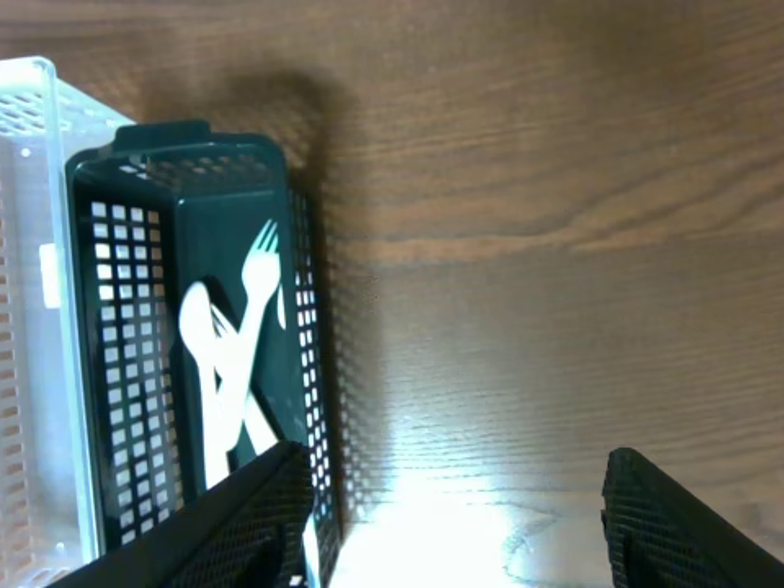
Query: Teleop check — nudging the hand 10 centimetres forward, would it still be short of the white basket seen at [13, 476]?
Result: yes
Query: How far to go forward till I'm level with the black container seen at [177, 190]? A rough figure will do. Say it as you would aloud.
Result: twenty-eight centimetres
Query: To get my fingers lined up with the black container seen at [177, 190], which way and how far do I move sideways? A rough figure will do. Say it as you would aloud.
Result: left: nineteen centimetres
